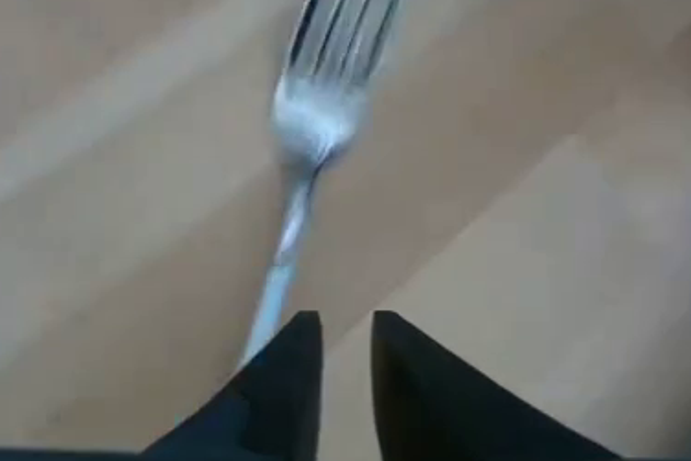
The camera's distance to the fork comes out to 17.3 centimetres.
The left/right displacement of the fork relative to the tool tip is 0.1 centimetres left.
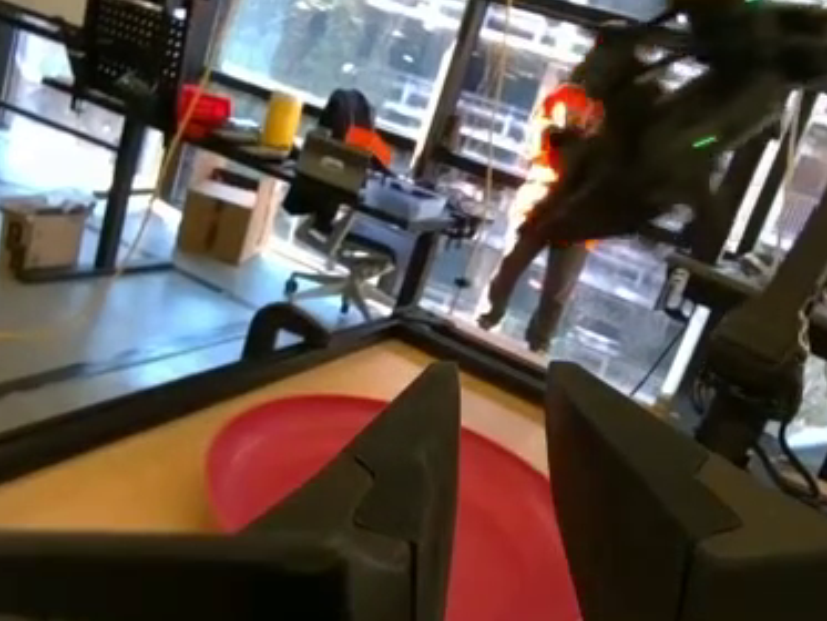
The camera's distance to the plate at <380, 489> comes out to 6.7 centimetres.
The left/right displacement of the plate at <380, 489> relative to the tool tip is 1.5 centimetres left.
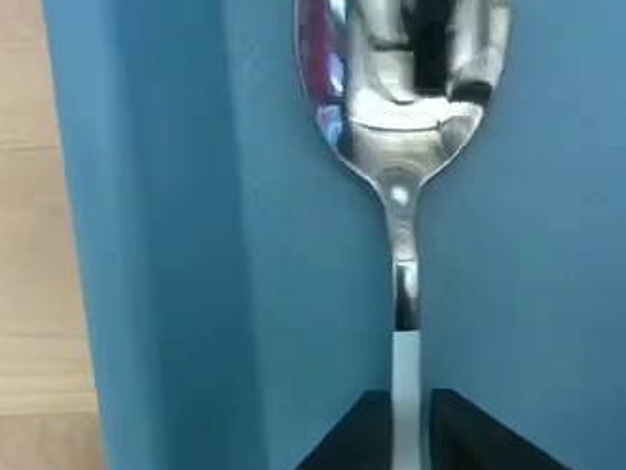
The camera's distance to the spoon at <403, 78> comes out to 9.3 centimetres.
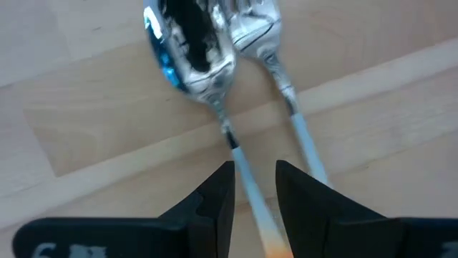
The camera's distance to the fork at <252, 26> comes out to 10.3 centimetres.
